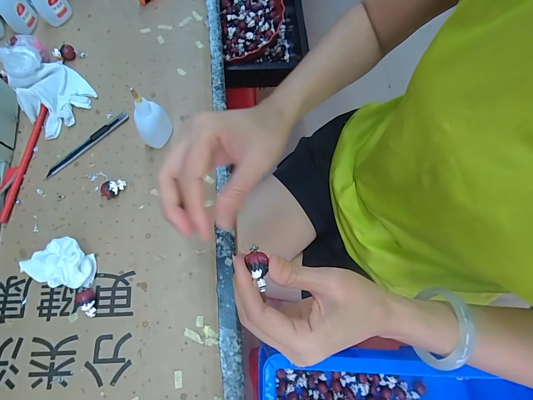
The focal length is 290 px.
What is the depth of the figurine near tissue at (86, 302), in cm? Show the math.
Opposite edges: (90, 287), (90, 317)
Real span ~ 3.3 cm
Span in pixels = 317 - 287 = 30 px
Distance from the camera = focal length * real span / span in pixels = 290 * 3.3 / 30 = 31.9 cm
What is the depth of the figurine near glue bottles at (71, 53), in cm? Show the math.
Opposite edges: (51, 52), (86, 57)
Real span ~ 5.0 cm
Span in pixels = sqrt((86 - 51)**2 + (57 - 52)**2) = 35 px
Distance from the camera = focal length * real span / span in pixels = 290 * 5.0 / 35 = 41.4 cm
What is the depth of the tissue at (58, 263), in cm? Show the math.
Opposite edges: (19, 263), (96, 263)
Real span ~ 8.9 cm
Span in pixels = 96 - 19 = 77 px
Distance from the camera = focal length * real span / span in pixels = 290 * 8.9 / 77 = 33.5 cm
